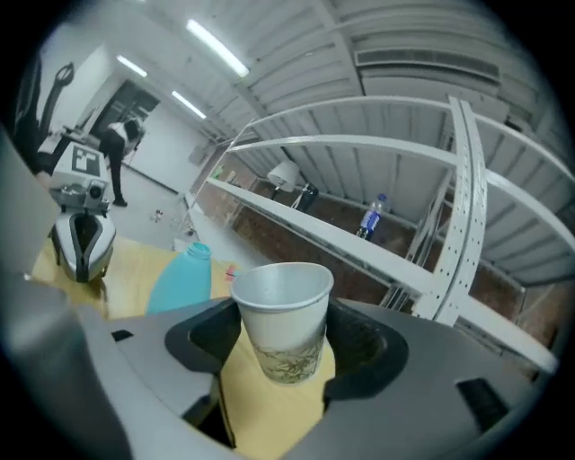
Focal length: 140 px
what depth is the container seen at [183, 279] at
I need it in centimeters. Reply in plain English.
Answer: The z-distance from the camera to the container seen at [183, 279] is 11.5cm.
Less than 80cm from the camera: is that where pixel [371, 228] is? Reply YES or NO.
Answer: YES.
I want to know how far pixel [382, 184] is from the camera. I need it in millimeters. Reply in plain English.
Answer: Along the camera's viewing axis, pixel [382, 184] is 624mm out.
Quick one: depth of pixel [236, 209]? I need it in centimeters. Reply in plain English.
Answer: The camera is separated from pixel [236, 209] by 188.0cm.
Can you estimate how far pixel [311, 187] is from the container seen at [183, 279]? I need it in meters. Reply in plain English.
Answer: Pixel [311, 187] lies at a distance from the container seen at [183, 279] of about 0.644m.
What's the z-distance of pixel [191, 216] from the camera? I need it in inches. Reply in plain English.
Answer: Pixel [191, 216] sits 48.1in from the camera.
